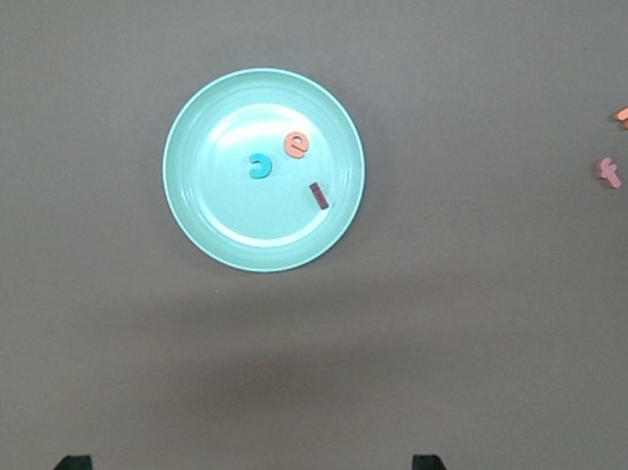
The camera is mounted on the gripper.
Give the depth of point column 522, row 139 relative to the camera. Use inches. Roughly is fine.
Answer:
That's 22 in.
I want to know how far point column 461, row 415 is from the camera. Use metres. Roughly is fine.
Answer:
About 0.59 m from the camera.
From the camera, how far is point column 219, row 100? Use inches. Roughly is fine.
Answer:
Depth: 21 in.
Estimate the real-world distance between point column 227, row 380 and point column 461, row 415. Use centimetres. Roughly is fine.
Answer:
It comes to 26 cm.
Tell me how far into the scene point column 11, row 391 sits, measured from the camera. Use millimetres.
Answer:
Looks like 568 mm.
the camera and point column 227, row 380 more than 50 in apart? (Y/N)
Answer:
N
